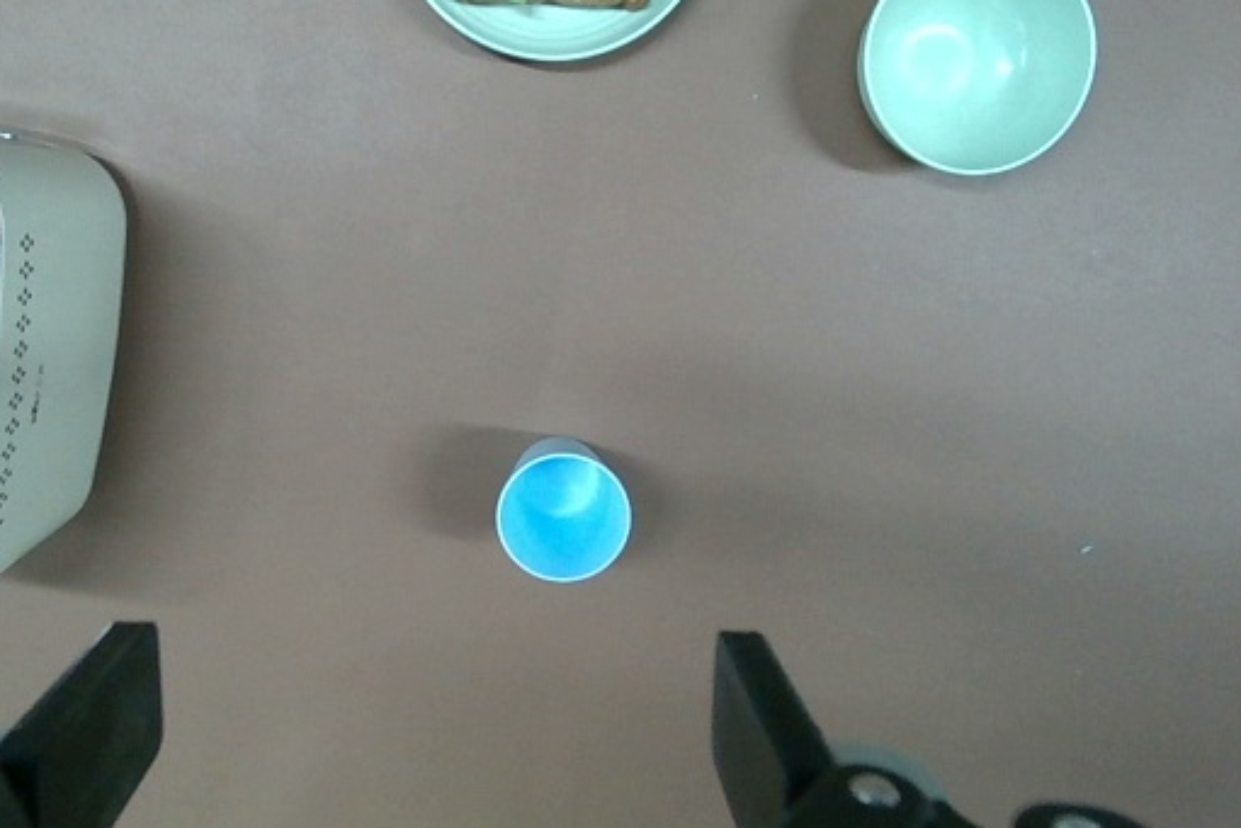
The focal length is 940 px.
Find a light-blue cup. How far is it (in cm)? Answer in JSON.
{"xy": [564, 511], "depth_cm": 61.0}
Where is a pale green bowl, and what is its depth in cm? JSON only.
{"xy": [979, 37], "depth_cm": 57.7}
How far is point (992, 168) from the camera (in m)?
0.562
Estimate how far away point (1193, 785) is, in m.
0.659
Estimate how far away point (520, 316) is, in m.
0.611
